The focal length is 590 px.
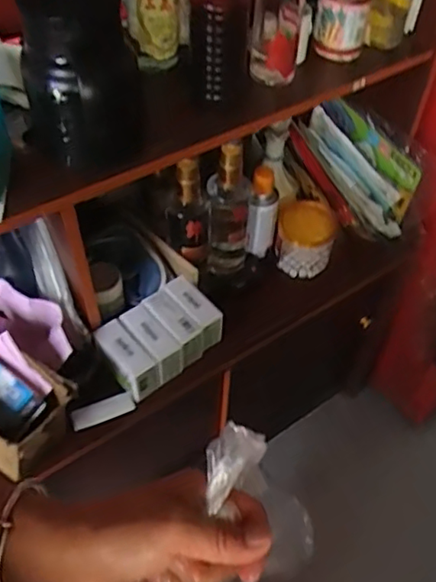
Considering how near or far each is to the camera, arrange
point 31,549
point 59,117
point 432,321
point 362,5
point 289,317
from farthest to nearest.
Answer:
point 432,321 → point 289,317 → point 362,5 → point 59,117 → point 31,549

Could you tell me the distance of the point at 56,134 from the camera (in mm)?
649

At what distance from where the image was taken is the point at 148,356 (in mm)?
840

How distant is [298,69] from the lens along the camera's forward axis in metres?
0.86

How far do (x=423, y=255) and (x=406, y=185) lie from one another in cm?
19.2

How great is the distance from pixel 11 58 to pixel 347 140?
61.3 centimetres

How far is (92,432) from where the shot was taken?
851 millimetres

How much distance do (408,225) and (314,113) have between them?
278 millimetres

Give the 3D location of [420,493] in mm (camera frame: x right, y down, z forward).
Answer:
(629, 627, 1777)

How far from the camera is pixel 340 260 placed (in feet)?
3.33

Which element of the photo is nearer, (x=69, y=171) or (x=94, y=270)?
(x=69, y=171)

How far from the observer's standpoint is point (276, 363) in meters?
1.13

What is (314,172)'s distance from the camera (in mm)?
1047

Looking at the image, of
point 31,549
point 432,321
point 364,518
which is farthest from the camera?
point 364,518

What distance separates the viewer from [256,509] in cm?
33.4

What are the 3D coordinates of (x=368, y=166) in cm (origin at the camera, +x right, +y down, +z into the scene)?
(27.2, -22.4, 105.9)

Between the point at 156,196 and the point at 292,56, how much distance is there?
10.74 inches

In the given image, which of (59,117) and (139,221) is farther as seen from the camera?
(139,221)

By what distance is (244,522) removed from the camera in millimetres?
327

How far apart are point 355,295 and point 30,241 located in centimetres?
56.5

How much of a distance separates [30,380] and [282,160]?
56.3 cm

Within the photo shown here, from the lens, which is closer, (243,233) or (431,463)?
(243,233)

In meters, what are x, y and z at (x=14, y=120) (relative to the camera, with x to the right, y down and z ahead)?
(-0.225, -0.190, 0.690)
